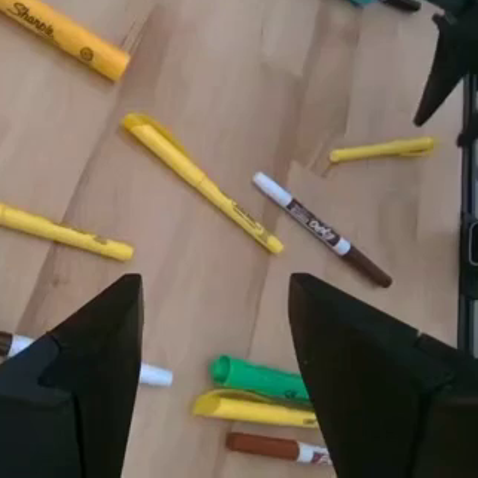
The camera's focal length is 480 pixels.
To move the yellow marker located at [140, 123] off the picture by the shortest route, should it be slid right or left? left
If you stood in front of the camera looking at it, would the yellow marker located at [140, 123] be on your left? no
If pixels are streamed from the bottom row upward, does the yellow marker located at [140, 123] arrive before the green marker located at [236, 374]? no
